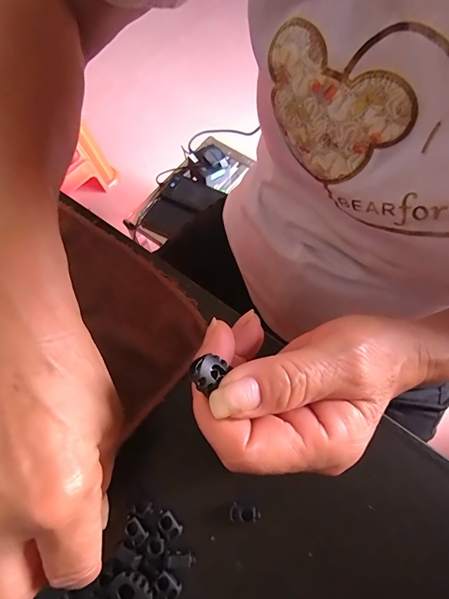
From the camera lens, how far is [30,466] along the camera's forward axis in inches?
5.08

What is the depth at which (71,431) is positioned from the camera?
0.14 meters

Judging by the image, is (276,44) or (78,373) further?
(276,44)

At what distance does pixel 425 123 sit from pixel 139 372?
8.90 inches

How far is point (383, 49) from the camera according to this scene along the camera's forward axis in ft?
0.66

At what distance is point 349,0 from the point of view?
197 mm

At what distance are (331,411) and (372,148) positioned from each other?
0.551 ft

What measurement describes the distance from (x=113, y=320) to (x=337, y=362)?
15.5 centimetres

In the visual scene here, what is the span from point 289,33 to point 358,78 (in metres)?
0.05

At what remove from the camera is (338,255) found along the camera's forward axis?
311 millimetres

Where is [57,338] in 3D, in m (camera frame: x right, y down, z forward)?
(-0.070, 0.016, 0.151)

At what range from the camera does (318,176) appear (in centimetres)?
25.7

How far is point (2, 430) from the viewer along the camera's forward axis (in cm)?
13.3

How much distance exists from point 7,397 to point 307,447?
117 millimetres

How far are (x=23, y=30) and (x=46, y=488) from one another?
0.25 meters

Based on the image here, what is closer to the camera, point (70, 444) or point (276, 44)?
point (70, 444)

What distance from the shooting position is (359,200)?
0.24m

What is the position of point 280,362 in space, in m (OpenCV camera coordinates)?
(0.023, 0.025, 0.145)

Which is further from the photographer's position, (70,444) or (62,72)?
(62,72)

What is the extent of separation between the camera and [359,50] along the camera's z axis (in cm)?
20.5

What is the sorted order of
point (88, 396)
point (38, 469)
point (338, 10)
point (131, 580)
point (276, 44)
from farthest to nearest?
point (276, 44) > point (338, 10) > point (131, 580) > point (88, 396) > point (38, 469)

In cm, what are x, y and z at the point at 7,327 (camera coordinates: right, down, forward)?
(-8.7, 1.1, 14.3)

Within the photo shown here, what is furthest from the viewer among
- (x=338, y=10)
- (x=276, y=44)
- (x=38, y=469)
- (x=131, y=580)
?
(x=276, y=44)
